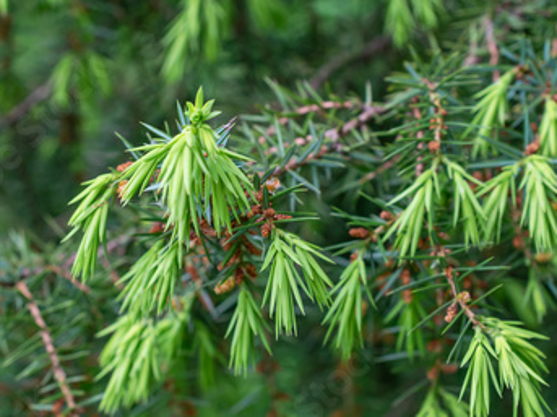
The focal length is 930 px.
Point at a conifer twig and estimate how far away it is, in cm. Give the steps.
Pixel: (462, 300)
Endpoints: (445, 268), (483, 330)
Size in pixels = sqrt((483 - 445)^2 + (330 - 268)^2) = 73 px
Real size: about 2.0 cm
Depth = focal length * real size / size in pixels = 930 * 2.0 / 73 = 25.5 cm
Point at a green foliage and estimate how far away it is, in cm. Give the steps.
Pixel: (291, 279)
Endpoints: (291, 333), (294, 236)
Size in pixels = sqrt((294 - 291)^2 + (333 - 236)^2) = 97 px
Real size: about 2.5 cm
Depth = focal length * real size / size in pixels = 930 * 2.5 / 97 = 24.0 cm
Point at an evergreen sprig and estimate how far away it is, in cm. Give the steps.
Pixel: (192, 176)
Endpoints: (171, 138), (223, 231)
Size in pixels = sqrt((223 - 171)^2 + (231 - 138)^2) = 107 px
Real size: about 2.6 cm
Depth = focal length * real size / size in pixels = 930 * 2.6 / 107 = 22.6 cm
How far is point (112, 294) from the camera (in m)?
0.32
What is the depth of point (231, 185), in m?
0.23
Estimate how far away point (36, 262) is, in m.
0.33
